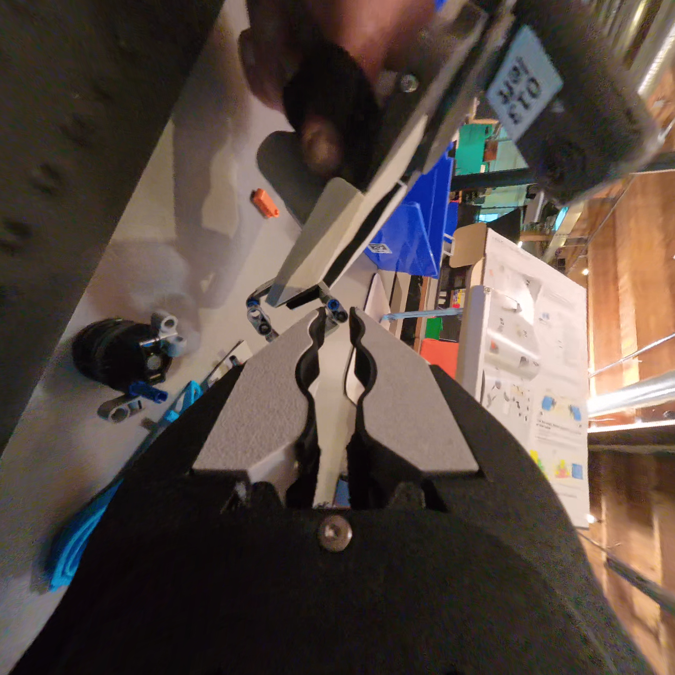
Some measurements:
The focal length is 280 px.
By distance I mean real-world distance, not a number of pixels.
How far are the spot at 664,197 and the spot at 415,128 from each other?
251.8 inches
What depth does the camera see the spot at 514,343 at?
17.4 inches
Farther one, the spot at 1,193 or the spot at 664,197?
the spot at 664,197
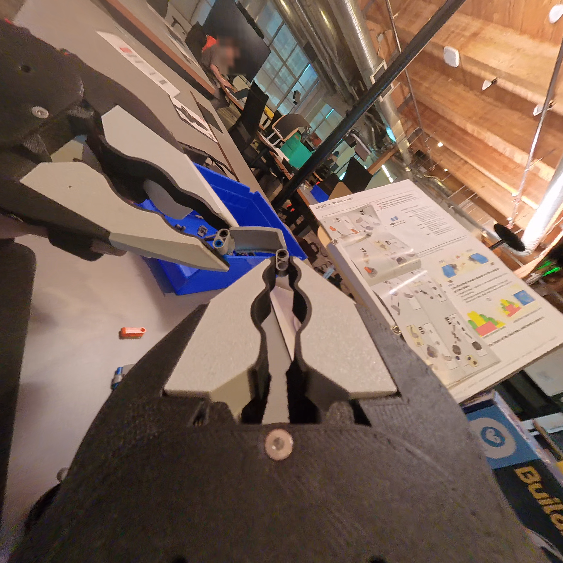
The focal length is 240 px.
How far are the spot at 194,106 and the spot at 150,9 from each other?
56.0 inches
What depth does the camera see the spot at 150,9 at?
69.2 inches
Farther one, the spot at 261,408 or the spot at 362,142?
the spot at 362,142
